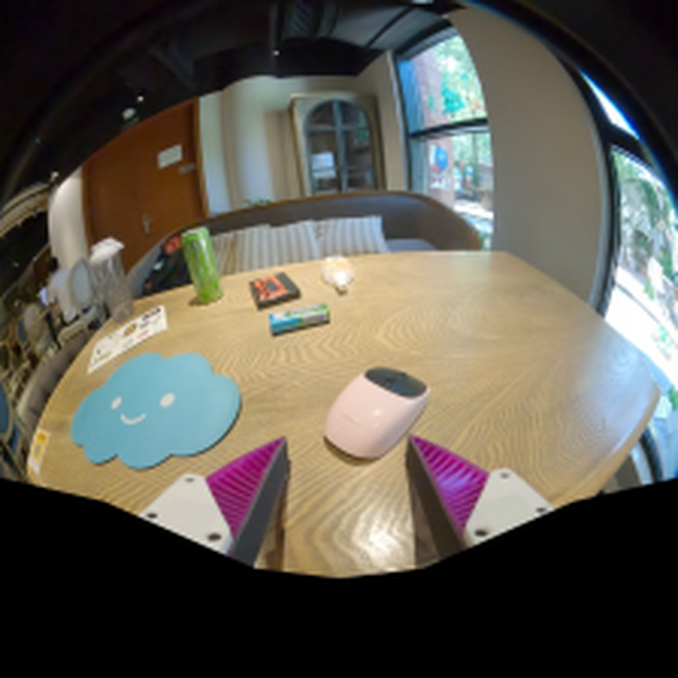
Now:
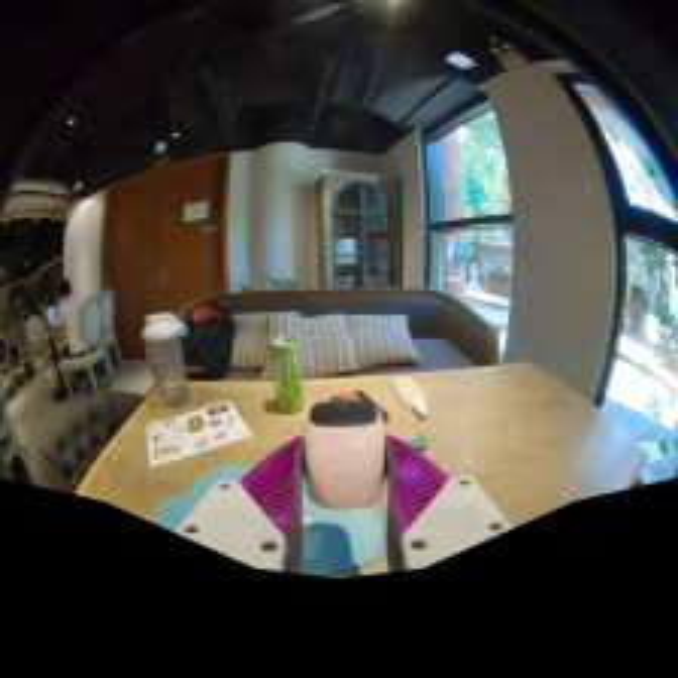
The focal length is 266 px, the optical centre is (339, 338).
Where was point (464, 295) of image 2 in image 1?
[450, 200]
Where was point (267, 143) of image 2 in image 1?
[233, 82]
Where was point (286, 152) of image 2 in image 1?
[254, 85]
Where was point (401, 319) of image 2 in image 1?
[373, 220]
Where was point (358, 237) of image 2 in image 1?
[335, 151]
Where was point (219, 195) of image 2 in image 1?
[191, 136]
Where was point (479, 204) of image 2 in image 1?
[456, 111]
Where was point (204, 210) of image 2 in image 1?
[178, 153]
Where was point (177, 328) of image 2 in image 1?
[115, 248]
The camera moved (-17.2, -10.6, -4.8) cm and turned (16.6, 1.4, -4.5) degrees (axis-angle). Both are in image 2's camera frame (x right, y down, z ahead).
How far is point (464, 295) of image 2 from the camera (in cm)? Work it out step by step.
In image 1: (450, 200)
Lens distortion: too large to triangulate
Depth by eye ≈ 199.8 cm
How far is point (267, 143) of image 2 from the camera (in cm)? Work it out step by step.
In image 1: (233, 82)
Lens distortion: too large to triangulate
Depth by eye ≈ 234.9 cm
